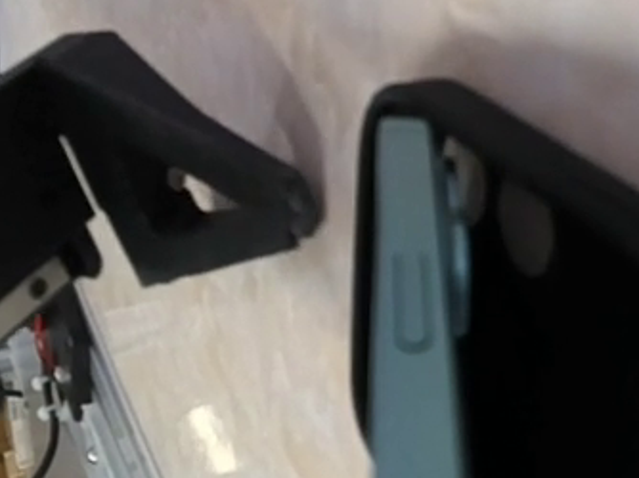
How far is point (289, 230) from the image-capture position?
0.21 meters

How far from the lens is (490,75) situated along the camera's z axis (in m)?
0.14

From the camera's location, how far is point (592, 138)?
0.13 metres

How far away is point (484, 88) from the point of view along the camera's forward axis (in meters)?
0.15

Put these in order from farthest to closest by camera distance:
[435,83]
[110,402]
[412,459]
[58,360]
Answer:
[58,360] > [110,402] > [435,83] > [412,459]

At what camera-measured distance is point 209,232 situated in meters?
0.23

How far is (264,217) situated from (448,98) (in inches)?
3.05

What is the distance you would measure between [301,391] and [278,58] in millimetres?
81

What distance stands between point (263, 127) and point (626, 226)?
0.14 meters

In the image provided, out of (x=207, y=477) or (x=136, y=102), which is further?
(x=207, y=477)

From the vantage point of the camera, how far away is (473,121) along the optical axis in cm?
13.2

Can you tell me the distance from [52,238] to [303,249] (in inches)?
2.87

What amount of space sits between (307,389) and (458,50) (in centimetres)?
11.0

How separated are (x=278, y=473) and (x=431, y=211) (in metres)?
0.17

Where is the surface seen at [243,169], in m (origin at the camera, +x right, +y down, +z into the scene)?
(-0.016, -0.015, 0.204)

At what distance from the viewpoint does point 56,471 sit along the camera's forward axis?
0.73 metres

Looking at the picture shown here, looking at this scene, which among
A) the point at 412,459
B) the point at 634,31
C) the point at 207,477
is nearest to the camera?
the point at 412,459

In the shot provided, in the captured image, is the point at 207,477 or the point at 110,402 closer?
the point at 207,477

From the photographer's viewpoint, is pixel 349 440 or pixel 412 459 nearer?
pixel 412 459

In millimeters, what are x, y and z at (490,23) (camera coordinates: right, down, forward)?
(25, -32, 142)

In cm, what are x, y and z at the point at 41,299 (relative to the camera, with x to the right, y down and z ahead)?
(-7.4, 1.6, 25.8)

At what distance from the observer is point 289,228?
0.680ft

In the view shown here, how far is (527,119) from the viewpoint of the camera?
0.453 feet
